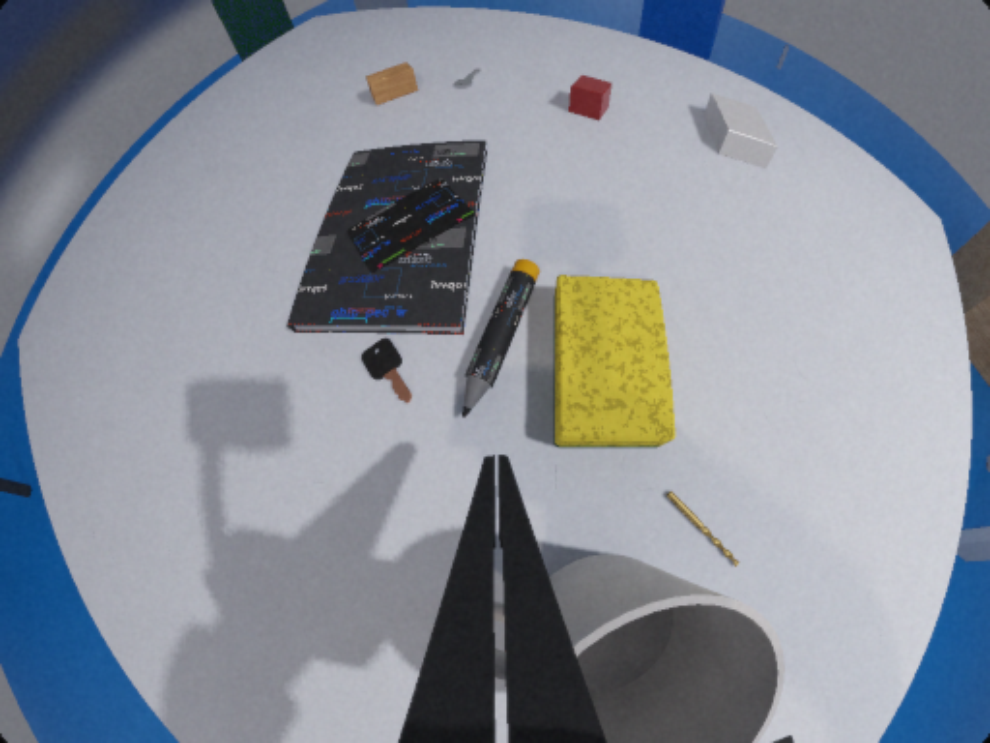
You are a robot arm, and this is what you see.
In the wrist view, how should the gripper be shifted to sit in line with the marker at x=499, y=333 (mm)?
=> 3 to the right; 9 up
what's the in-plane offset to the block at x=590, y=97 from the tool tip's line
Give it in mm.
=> 94 to the right; 187 up
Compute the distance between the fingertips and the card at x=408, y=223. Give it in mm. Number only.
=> 198
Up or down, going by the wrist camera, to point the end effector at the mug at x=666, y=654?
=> down
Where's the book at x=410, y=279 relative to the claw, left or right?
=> left
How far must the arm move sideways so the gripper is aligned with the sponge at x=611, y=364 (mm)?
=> 63 to the right
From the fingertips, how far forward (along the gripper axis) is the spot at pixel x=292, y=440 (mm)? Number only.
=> 73
